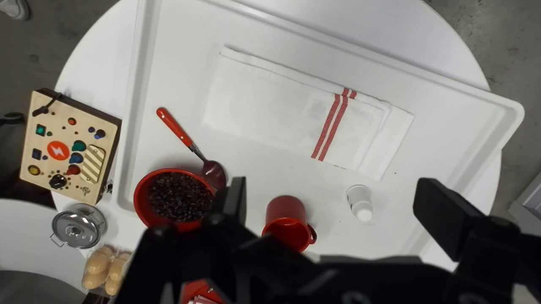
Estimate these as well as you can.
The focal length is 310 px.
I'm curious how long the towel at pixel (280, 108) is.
356 mm
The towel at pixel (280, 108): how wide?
144 mm
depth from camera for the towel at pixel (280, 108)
553 mm
